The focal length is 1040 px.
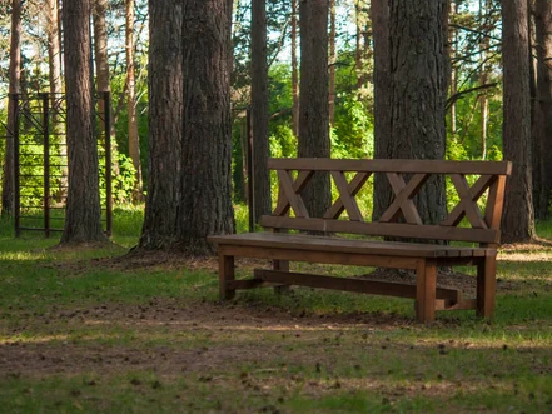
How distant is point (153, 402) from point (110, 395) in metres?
0.29

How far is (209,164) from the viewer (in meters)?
12.7

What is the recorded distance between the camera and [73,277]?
12.4m

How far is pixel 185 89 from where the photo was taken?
42.2 feet

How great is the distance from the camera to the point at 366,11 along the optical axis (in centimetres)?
3849

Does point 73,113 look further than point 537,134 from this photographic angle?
No

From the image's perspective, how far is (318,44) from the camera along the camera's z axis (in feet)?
62.2

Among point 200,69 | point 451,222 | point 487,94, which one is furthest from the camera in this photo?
point 487,94

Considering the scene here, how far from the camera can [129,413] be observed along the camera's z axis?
5307mm

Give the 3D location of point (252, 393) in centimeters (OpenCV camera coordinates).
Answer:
(-13, 103, 579)

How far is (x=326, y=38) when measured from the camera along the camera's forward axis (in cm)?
1909

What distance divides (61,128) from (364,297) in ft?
79.7

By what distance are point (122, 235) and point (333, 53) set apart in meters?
22.1

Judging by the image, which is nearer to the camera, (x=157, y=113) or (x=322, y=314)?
(x=322, y=314)

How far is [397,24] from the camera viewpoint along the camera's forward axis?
10368mm

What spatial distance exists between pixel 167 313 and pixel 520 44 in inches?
381

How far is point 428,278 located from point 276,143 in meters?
30.8

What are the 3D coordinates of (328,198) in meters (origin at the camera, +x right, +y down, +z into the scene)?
(0.99, -0.16, 19.57)

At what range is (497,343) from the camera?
7.38 metres

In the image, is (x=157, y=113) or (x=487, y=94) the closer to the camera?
(x=157, y=113)

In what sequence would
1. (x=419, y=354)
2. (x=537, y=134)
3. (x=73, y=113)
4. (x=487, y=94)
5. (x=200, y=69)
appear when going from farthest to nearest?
1. (x=487, y=94)
2. (x=537, y=134)
3. (x=73, y=113)
4. (x=200, y=69)
5. (x=419, y=354)

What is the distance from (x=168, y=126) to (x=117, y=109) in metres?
29.6

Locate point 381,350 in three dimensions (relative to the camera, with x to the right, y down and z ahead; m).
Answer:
(0.72, 0.98, 7.10)
